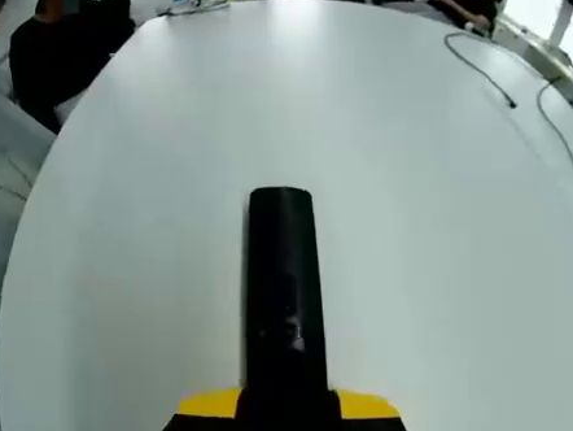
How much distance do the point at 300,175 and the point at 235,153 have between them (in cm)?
5.2

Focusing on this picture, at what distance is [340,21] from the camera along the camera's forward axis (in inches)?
16.10

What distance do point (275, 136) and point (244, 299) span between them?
0.419 feet

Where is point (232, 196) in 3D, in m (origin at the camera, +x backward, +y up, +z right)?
(-0.177, 0.013, -0.035)

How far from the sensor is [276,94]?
246mm

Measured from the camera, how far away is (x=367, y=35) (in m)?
0.368

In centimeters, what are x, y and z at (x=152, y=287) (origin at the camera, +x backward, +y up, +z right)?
(-14.2, -4.0, -7.9)

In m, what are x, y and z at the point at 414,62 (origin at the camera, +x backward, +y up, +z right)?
(-0.318, 0.225, 0.179)

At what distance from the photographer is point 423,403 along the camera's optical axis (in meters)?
0.107

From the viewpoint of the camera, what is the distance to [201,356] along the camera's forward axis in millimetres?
122

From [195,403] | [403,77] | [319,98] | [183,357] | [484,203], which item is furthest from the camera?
[403,77]

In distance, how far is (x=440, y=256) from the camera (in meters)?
0.155

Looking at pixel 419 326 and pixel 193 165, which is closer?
pixel 419 326

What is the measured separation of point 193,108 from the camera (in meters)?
0.236

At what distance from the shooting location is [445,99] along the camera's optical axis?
26.6 cm

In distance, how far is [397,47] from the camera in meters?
0.349

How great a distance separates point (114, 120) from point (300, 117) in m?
0.193

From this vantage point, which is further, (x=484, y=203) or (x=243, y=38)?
(x=243, y=38)

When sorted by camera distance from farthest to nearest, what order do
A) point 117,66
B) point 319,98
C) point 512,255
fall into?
point 117,66 > point 319,98 > point 512,255

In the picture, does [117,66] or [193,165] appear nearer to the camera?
[193,165]

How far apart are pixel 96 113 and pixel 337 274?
0.315m

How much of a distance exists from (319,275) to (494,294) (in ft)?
0.409

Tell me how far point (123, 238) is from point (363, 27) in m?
0.491
